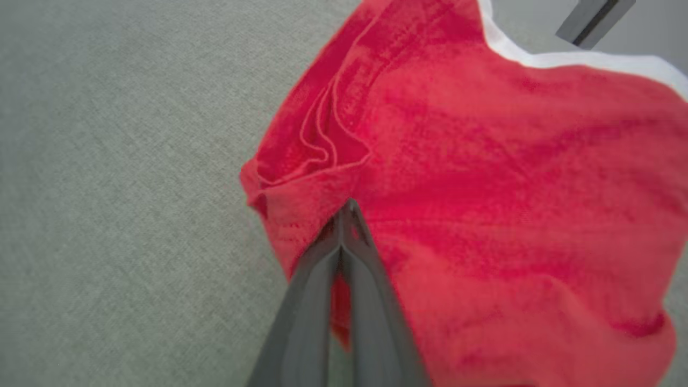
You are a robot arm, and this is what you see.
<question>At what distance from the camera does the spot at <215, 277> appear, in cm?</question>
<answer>10.9 cm</answer>
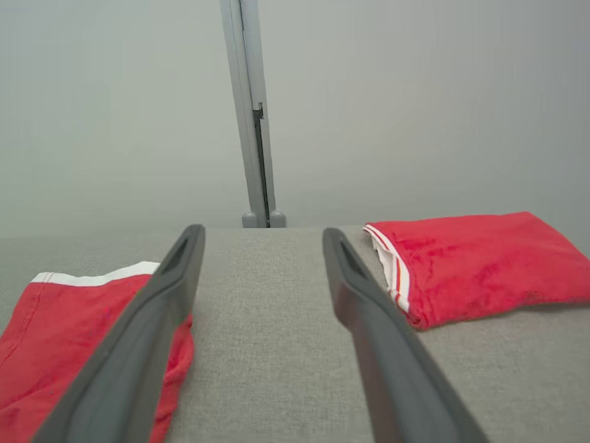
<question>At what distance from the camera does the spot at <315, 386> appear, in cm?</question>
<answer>23.0 cm</answer>
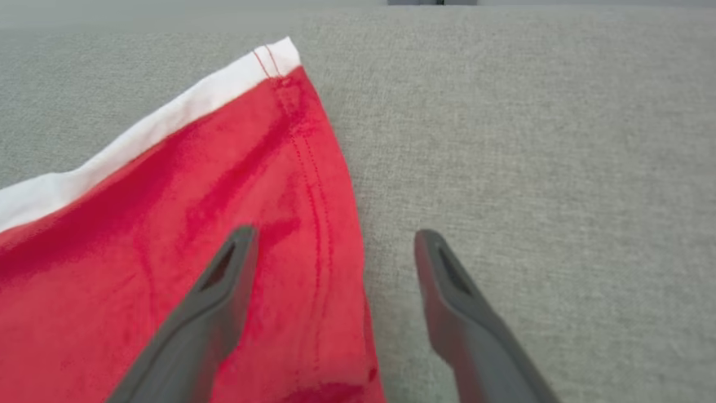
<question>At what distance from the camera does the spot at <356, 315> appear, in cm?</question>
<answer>12.5 cm</answer>
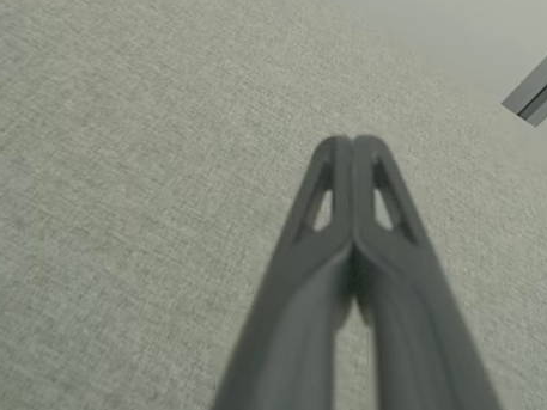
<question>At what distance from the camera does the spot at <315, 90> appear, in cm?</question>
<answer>31.2 cm</answer>
